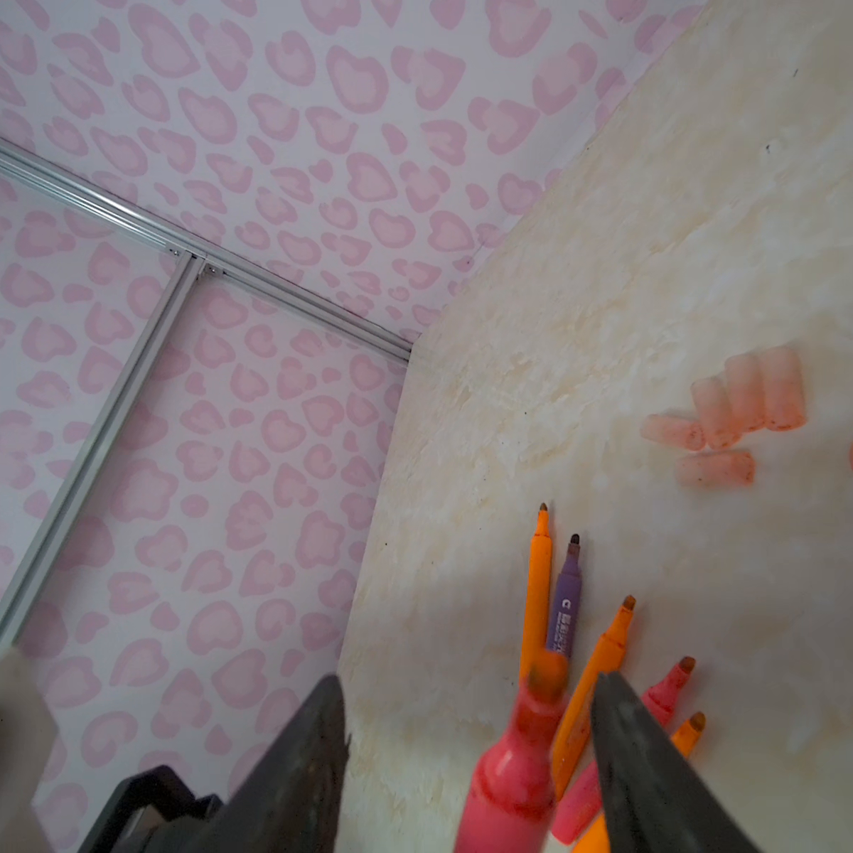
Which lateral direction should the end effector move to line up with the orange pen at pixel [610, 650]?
Right.
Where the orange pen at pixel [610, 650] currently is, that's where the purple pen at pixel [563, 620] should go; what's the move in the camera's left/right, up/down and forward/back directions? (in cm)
Right: 1.8 centimeters / down: 0.1 centimeters / back: 3.8 centimeters.
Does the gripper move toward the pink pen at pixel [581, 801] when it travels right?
Yes.
